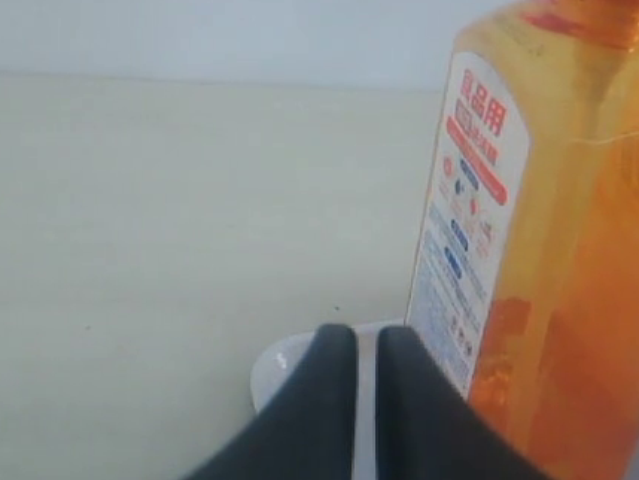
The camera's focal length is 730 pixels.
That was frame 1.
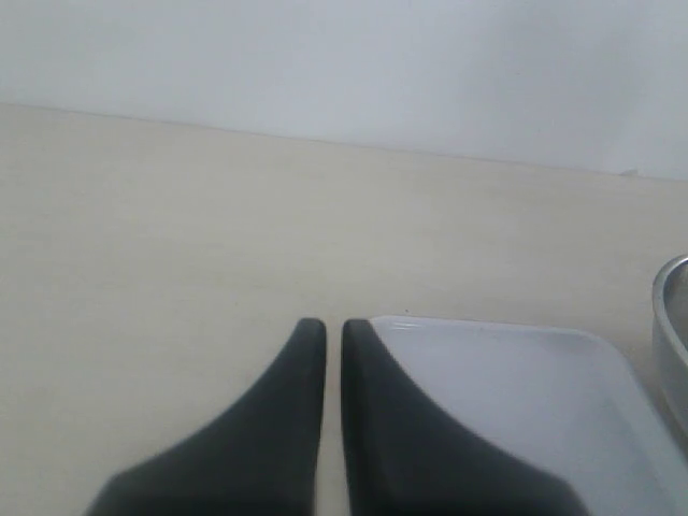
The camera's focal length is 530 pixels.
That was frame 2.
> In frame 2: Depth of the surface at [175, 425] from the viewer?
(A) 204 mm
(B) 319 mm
B
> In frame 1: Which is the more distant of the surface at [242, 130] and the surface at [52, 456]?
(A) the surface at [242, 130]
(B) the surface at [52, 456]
A
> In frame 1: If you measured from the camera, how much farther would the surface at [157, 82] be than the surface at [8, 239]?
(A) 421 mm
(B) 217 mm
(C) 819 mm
B
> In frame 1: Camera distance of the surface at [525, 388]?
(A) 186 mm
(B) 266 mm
B
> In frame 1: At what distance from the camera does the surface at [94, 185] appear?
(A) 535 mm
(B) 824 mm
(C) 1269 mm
A
